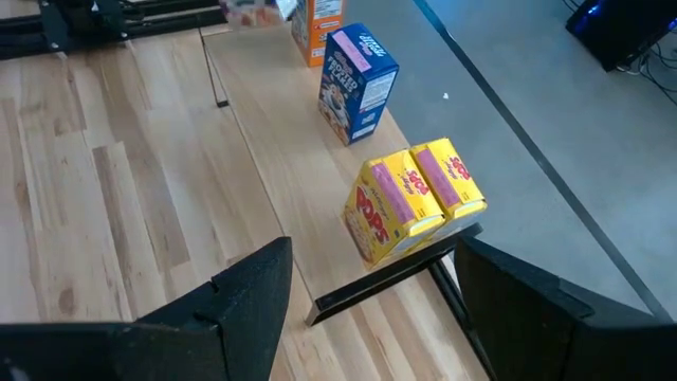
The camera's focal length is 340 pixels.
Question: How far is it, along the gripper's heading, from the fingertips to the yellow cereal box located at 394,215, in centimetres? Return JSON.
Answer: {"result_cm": 15.9}

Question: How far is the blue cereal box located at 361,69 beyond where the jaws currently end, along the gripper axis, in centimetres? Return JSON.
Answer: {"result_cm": 26.1}

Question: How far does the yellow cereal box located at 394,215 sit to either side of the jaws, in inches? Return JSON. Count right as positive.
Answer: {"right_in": 1.1}

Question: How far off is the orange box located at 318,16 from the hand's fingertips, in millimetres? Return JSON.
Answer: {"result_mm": 385}

